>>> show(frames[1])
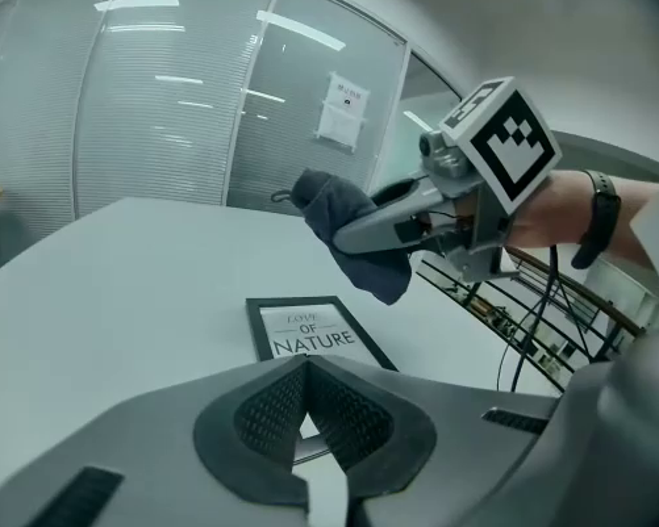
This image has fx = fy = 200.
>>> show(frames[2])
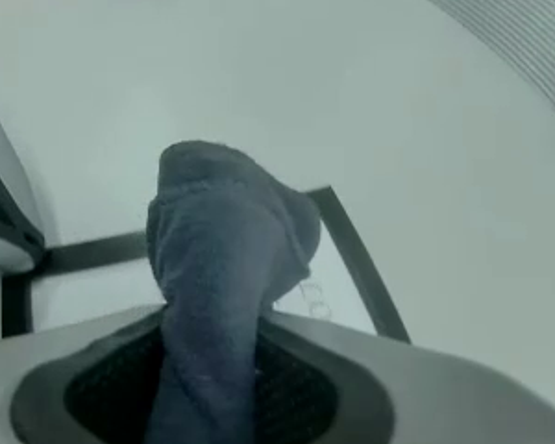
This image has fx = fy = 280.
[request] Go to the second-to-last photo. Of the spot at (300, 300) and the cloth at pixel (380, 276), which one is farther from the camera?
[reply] The spot at (300, 300)
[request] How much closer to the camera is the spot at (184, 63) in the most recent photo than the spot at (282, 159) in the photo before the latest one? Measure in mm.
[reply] 1040 millimetres
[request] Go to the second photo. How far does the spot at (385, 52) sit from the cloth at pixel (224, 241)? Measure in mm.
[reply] ~386 millimetres
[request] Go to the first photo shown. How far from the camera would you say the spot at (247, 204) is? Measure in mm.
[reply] ~1292 millimetres
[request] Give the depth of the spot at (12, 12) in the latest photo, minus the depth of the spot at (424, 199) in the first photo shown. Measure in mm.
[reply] 75 millimetres
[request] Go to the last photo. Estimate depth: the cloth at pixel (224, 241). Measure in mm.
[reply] ~75 millimetres
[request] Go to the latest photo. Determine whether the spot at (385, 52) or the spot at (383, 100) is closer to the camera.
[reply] The spot at (383, 100)
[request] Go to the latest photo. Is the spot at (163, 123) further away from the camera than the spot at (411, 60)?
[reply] No
